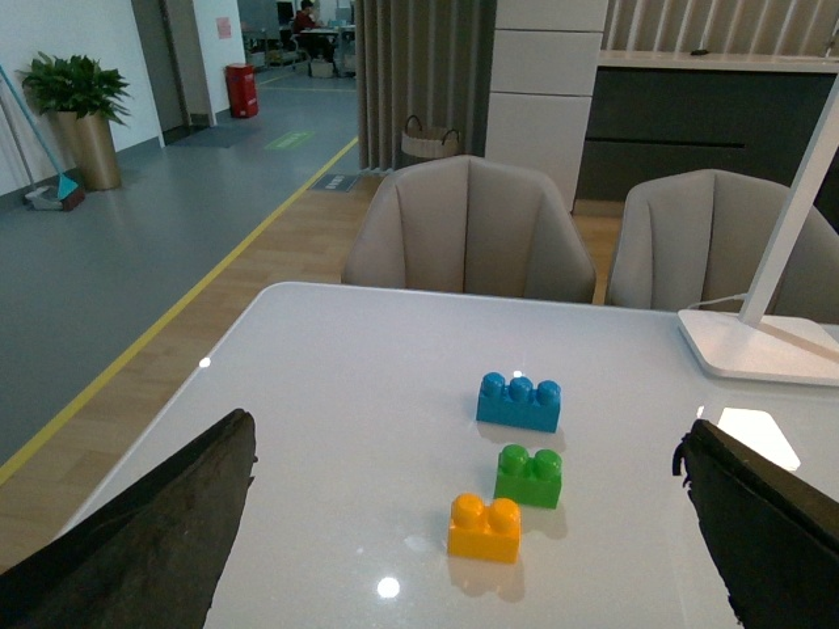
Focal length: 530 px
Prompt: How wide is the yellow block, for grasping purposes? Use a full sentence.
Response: The true width of the yellow block is 2.4 inches.

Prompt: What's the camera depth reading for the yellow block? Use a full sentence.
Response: The yellow block appears at a camera distance of 17.8 inches.

